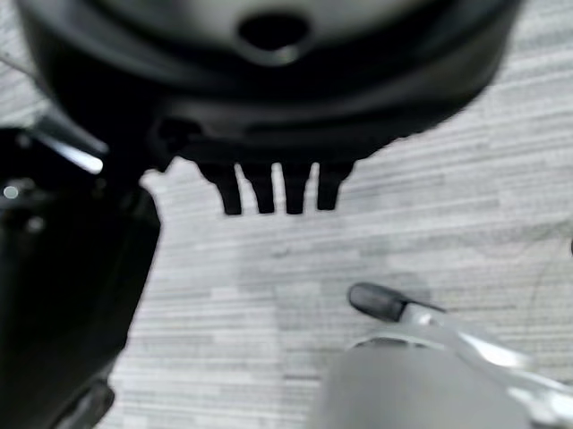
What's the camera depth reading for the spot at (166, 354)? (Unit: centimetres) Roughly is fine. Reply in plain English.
Its depth is about 77 centimetres.
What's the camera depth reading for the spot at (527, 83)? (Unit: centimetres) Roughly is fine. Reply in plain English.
Its depth is about 53 centimetres.
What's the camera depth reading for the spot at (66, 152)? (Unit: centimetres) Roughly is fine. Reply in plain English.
Its depth is about 7 centimetres.
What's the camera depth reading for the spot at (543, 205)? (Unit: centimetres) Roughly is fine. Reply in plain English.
Its depth is about 51 centimetres.
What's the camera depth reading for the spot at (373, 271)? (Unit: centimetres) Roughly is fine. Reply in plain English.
Its depth is about 59 centimetres.
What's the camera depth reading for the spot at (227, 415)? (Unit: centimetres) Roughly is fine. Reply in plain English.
Its depth is about 69 centimetres.
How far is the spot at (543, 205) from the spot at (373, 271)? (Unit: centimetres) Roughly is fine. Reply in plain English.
34 centimetres or so.
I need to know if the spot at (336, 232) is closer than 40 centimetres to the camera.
no
